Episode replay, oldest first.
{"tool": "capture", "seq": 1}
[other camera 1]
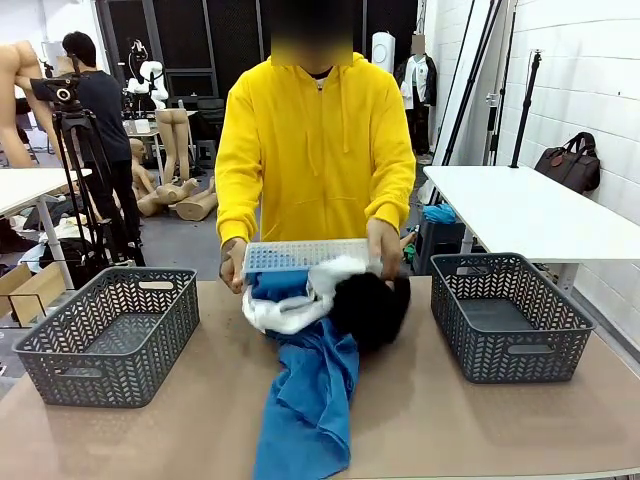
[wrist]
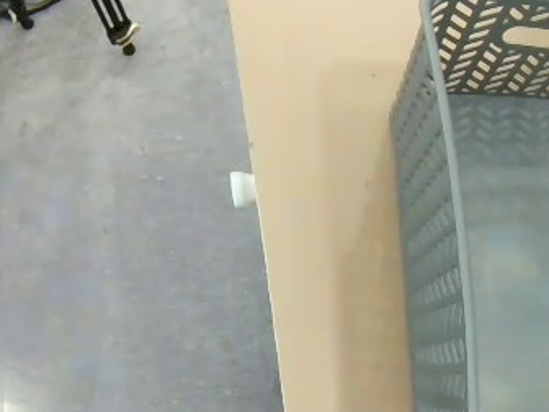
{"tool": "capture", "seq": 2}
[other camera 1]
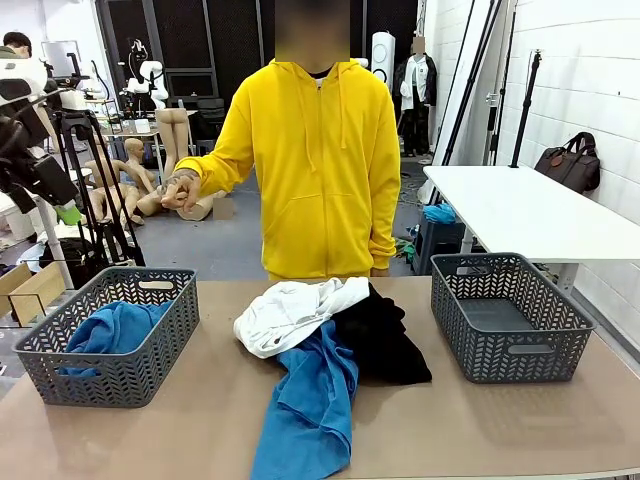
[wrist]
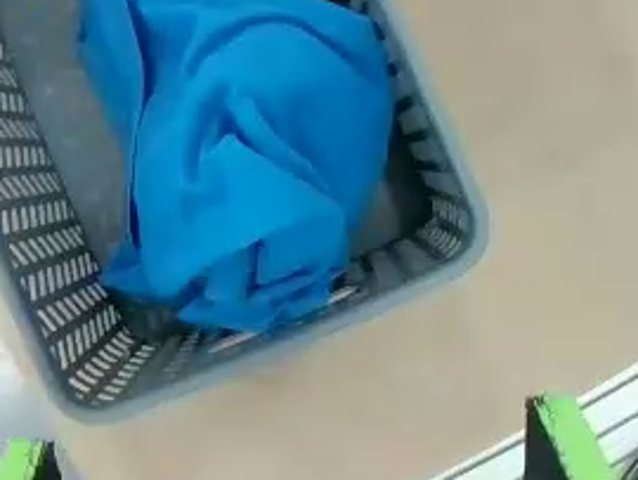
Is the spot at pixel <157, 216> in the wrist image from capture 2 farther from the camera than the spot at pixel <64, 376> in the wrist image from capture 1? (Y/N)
N
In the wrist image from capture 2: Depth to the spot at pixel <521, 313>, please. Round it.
0.51 m
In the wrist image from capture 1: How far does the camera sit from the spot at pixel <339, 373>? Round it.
0.37 m
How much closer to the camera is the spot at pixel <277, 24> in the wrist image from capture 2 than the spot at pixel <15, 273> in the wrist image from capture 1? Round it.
0.86 m
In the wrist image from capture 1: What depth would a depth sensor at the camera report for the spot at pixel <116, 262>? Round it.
1.25 m
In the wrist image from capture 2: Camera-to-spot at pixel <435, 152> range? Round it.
0.40 m
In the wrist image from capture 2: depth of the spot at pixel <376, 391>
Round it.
0.52 m
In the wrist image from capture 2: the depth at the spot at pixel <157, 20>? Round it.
0.41 m
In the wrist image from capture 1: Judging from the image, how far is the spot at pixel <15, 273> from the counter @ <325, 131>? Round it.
1.05 m
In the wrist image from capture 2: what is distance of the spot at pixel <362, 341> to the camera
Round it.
0.52 m
